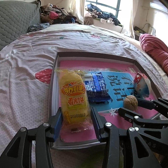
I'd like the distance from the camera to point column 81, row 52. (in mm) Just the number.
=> 230
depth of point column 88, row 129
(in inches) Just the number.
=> 4.6
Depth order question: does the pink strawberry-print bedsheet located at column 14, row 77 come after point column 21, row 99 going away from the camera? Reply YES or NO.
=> YES.
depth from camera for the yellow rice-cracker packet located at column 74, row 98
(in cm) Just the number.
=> 10.7
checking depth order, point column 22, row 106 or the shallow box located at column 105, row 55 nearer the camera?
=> point column 22, row 106
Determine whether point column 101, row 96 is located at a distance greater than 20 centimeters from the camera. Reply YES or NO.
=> NO.
